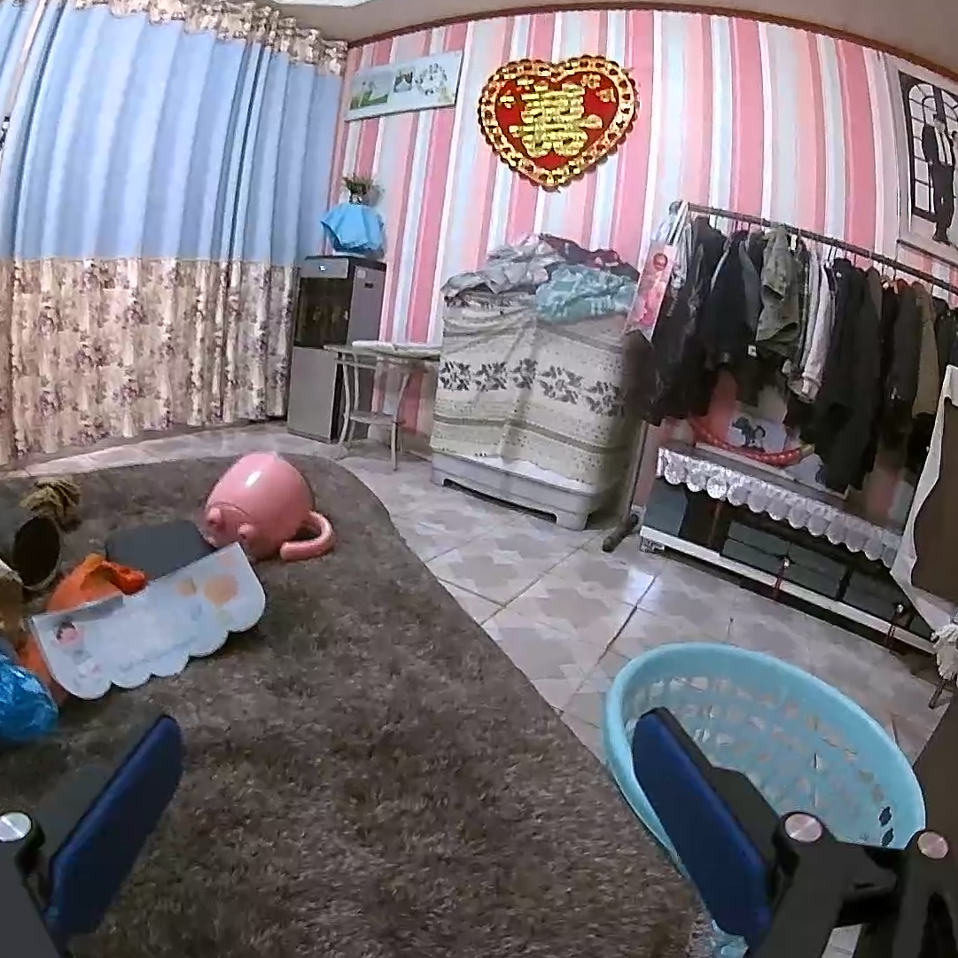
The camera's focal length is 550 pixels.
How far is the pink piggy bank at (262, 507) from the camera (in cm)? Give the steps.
Physical span ≈ 10.5 cm
Edge pixels: (213, 487), (334, 536)
Span in the image = √((334 − 213)² + (536 − 487)²) = 131 px
Depth = focal length × physical span / span in the image = 550 × 10.5 / 131 = 44.1 cm
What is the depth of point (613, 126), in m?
1.80
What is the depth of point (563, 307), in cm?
177.7
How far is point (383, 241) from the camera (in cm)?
267.9
